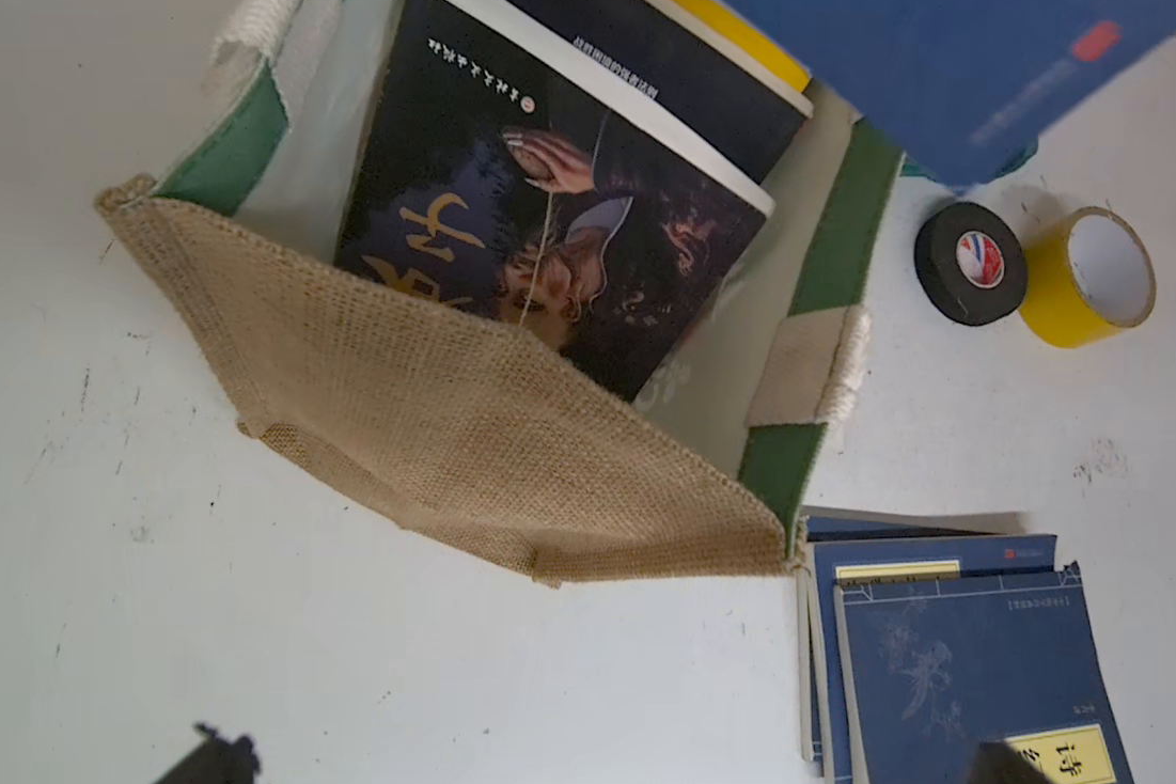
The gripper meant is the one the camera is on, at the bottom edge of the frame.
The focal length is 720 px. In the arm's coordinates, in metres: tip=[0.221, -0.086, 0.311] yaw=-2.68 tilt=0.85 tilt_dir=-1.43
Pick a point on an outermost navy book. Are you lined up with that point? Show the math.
Outermost navy book: pixel (543, 205)
Going straight down, the gripper lands at: (412, 671)
Error right in the picture ≈ 0.019 m
Error up in the picture ≈ 0.157 m
Picture right, in the arm's axes = (cos(yaw), sin(yaw)) = (cos(-2.68), sin(-2.68)) = (-0.895, -0.445)
Picture up, in the arm's axes = (-sin(yaw), cos(yaw)) = (0.445, -0.895)
Move = error right · picture right + error up · picture up = 0.019 · (-0.895, -0.445) + 0.157 · (0.445, -0.895) = (0.053, -0.149) m
New position = tip + move = (0.221, -0.086) + (0.053, -0.149) = (0.274, -0.235) m
Distance to move = √(0.053² + (-0.149)²) = 0.158 m
Lined up (within 0.02 m)? 0.158 ≥ 0.02, so no
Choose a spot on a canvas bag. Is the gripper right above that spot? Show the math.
Canvas bag: pixel (414, 401)
Going straight down, the gripper lands at: (412, 671)
Error right in the picture ≈ -0.022 m
Error up in the picture ≈ 0.078 m
Picture right, in the arm's axes = (cos(yaw), sin(yaw)) = (cos(-2.68), sin(-2.68)) = (-0.895, -0.445)
Picture up, in the arm's axes = (-sin(yaw), cos(yaw)) = (0.445, -0.895)
Move = error right · picture right + error up · picture up = -0.022 · (-0.895, -0.445) + 0.078 · (0.445, -0.895) = (0.054, -0.060) m
New position = tip + move = (0.221, -0.086) + (0.054, -0.060) = (0.275, -0.146) m
Distance to move = √(0.054² + (-0.060)²) = 0.081 m
Lined up (within 0.02 m)? 0.081 ≥ 0.02, so no
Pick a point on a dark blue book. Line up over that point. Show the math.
Dark blue book: pixel (970, 663)
Going straight down, the gripper lands at: (412, 671)
Error right in the picture ≈ 0.319 m
Error up in the picture ≈ 0.000 m
Picture right, in the arm's axes = (cos(yaw), sin(yaw)) = (cos(-2.68), sin(-2.68)) = (-0.895, -0.445)
Picture up, in the arm's axes = (-sin(yaw), cos(yaw)) = (0.445, -0.895)
Move = error right · picture right + error up · picture up = 0.319 · (-0.895, -0.445) + 0.000 · (0.445, -0.895) = (-0.286, -0.142) m
New position = tip + move = (0.221, -0.086) + (-0.286, -0.142) = (-0.065, -0.228) m
Distance to move = √((-0.286)² + (-0.142)²) = 0.319 m
Lined up before moving (within 0.02 m)? 0.319 ≥ 0.02, so no
